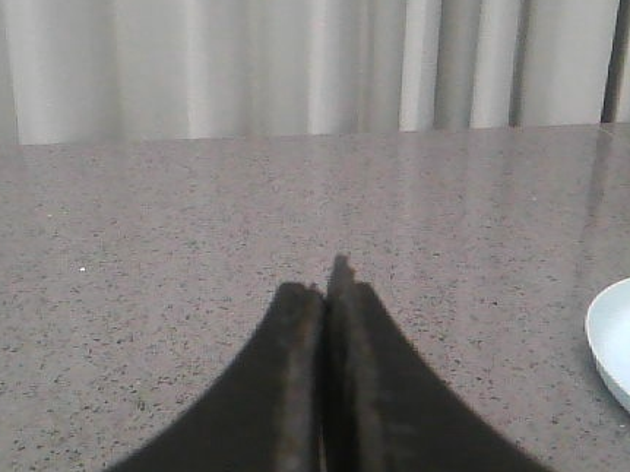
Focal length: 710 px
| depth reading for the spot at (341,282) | 121 millimeters |
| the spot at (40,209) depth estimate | 604 millimeters |
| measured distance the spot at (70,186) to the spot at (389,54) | 358 millimeters |
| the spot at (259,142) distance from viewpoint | 758 millimeters |
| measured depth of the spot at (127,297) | 479 millimeters |
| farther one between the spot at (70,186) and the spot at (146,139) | The spot at (146,139) |
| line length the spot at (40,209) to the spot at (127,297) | 175 millimeters |
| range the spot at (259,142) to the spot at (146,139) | 120 millimeters |
